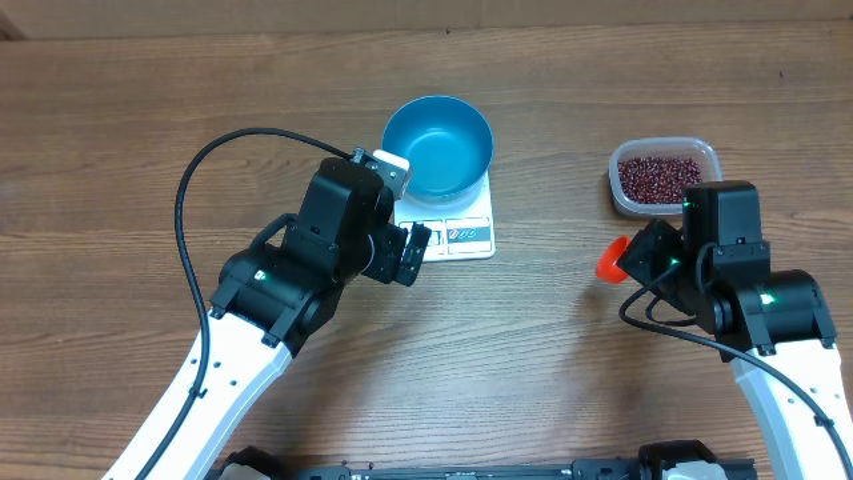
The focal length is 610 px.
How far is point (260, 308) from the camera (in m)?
0.459
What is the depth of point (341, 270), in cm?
53.9
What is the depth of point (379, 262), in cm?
63.6
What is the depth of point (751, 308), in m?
0.469
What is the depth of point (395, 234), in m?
0.623
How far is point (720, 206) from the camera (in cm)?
51.6
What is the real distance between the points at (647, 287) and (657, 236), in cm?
5.7
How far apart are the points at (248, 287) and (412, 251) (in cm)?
21.8
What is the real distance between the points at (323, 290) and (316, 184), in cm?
8.5
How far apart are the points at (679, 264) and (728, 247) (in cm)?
7.9
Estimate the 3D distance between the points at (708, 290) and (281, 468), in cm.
49.5
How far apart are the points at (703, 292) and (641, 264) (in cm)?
14.1
